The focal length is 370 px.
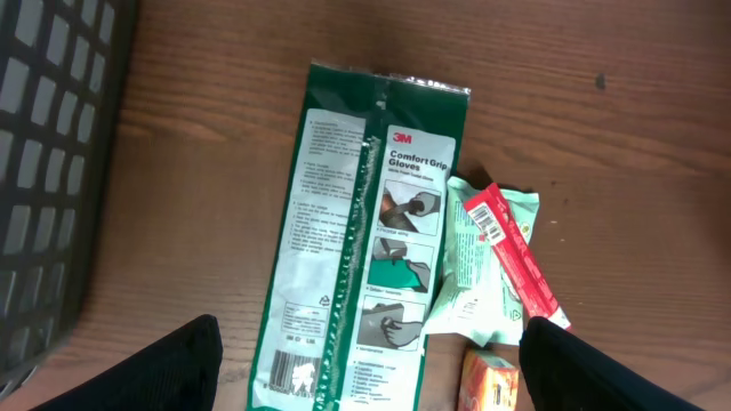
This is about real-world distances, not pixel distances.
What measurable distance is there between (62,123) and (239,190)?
121 mm

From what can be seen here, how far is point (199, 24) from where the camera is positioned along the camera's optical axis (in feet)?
1.032

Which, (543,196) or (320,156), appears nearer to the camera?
(320,156)

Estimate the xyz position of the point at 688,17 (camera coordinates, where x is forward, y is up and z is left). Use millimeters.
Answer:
(361, 186, -313)

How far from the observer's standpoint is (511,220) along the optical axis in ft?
0.951

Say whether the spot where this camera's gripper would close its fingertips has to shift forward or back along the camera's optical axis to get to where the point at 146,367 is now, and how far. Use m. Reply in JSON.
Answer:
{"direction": "back", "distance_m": 0.024}

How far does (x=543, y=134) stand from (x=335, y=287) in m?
0.230

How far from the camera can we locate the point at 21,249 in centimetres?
20.5

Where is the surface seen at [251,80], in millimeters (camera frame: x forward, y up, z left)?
(315, 108, 100)

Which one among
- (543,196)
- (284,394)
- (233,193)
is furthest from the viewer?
(543,196)

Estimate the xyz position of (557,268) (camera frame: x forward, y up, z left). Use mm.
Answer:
(328, -55, -168)

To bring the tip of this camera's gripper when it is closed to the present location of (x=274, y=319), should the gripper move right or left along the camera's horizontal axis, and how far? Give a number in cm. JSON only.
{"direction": "left", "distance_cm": 7.2}

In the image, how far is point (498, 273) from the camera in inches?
11.48

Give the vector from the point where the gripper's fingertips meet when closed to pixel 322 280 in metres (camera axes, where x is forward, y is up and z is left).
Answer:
(0.198, -0.024, 0.035)

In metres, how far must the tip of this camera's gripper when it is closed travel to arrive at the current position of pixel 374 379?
0.220

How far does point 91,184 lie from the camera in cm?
27.0

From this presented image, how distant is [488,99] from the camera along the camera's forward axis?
0.334 metres

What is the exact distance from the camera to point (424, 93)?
1.053ft

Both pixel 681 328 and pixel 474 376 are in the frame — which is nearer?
pixel 474 376

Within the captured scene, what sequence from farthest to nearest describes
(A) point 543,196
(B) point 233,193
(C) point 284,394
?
(A) point 543,196 > (B) point 233,193 > (C) point 284,394

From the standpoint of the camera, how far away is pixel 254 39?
1.043ft

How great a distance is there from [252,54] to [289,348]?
246 mm

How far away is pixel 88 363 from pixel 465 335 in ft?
0.975

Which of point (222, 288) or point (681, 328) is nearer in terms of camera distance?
point (222, 288)

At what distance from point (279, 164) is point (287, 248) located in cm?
7.1

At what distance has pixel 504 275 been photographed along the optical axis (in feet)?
0.964

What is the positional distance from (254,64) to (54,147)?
158 millimetres
